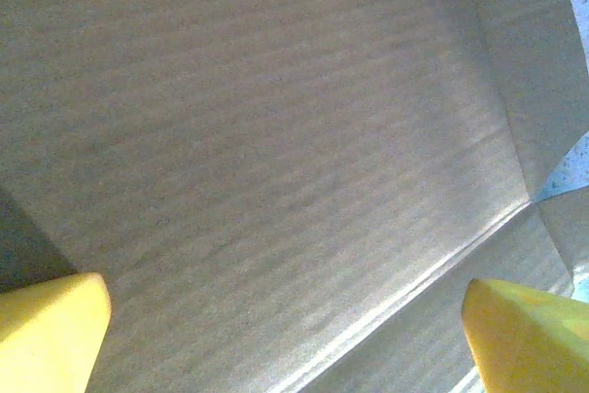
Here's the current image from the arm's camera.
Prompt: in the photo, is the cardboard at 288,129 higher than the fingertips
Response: Yes

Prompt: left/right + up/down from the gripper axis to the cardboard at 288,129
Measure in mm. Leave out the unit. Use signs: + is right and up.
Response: (1, 23)

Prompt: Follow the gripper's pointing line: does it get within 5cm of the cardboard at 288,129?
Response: Yes

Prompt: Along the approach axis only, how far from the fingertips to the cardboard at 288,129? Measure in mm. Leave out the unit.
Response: 52

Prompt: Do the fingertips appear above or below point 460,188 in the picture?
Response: Below

